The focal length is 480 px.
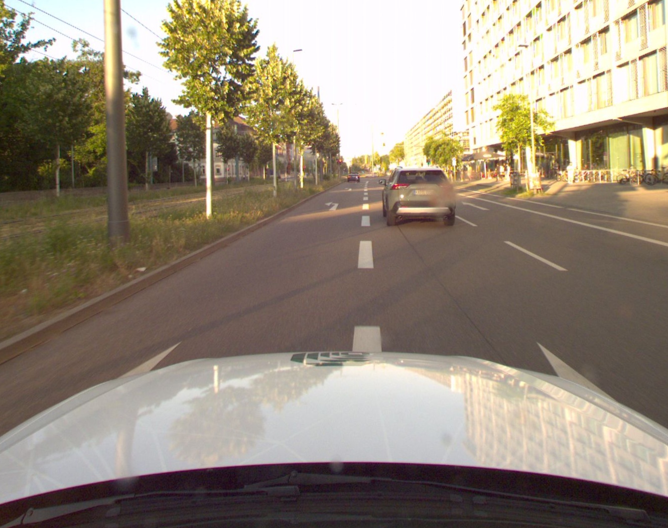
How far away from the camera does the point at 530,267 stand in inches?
301

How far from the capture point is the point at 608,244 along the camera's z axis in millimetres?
9876

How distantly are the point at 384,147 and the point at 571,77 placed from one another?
137 feet

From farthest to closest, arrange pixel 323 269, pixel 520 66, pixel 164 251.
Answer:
pixel 520 66 > pixel 164 251 > pixel 323 269

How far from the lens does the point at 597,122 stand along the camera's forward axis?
1321 inches

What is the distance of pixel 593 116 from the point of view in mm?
33127

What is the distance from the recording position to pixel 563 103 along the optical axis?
1526 inches

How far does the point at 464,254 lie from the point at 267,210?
8.67 m

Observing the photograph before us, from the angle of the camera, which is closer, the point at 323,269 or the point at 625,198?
the point at 323,269

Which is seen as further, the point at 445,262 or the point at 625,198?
the point at 625,198

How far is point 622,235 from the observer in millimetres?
11104

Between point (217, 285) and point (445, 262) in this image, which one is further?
point (445, 262)

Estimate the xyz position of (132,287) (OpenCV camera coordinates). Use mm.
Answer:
(-2591, 266, 6285)

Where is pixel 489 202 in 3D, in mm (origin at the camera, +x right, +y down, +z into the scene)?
(6967, -2749, 21787)

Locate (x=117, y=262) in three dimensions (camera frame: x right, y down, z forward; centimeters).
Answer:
(-327, -4, 733)

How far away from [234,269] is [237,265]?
0.39 meters

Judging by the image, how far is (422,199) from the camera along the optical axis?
1209cm

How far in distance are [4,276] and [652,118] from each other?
35075mm

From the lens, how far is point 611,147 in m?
52.7

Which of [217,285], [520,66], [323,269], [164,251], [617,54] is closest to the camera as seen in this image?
[217,285]

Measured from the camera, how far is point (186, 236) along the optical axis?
30.2 feet

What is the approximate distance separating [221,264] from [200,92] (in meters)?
6.64

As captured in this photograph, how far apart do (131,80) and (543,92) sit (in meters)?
45.4
